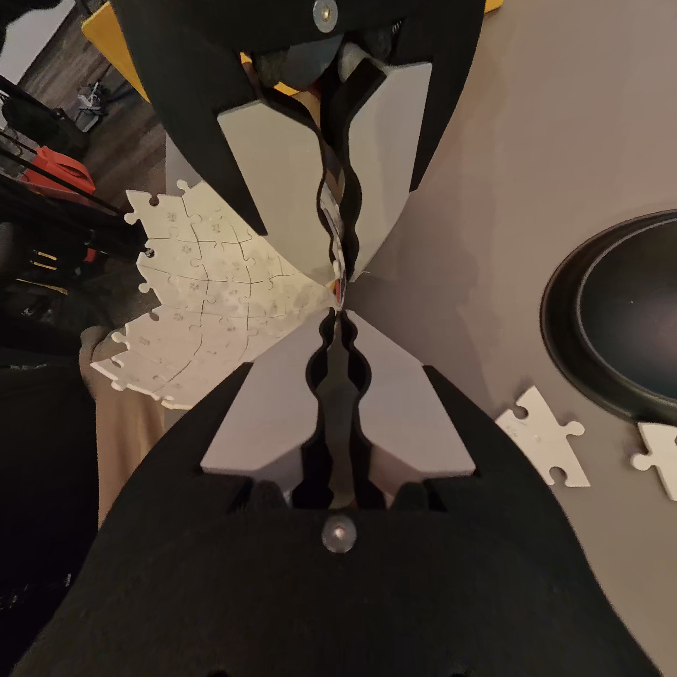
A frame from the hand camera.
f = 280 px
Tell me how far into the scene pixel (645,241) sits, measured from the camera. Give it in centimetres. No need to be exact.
The camera is 11 centimetres from pixel (645,241).

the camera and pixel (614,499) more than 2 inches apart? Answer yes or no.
yes

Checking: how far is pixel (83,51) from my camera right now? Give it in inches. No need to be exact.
Maybe 109 inches.

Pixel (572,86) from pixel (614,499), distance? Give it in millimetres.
~195 millimetres

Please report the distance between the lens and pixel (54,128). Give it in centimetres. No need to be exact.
Maybe 215 centimetres.

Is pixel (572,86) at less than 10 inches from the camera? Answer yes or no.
yes

